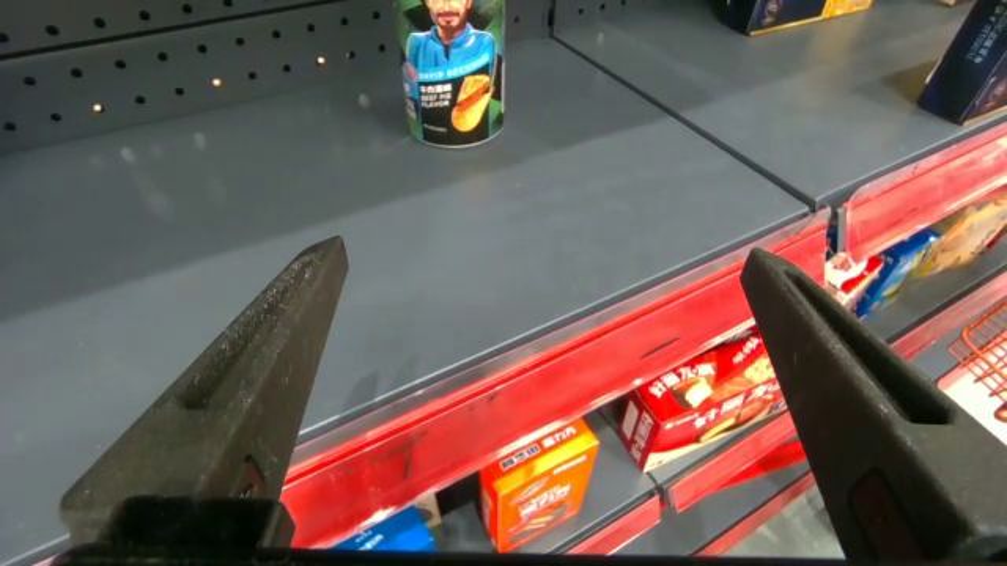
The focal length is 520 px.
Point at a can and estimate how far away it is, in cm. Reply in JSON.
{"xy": [449, 29], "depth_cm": 29.7}
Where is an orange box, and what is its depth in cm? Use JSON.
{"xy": [537, 480], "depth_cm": 41.7}
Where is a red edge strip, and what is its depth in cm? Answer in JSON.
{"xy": [634, 524], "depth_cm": 55.8}
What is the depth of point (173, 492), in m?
0.065
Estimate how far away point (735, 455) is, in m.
0.609
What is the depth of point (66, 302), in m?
0.252
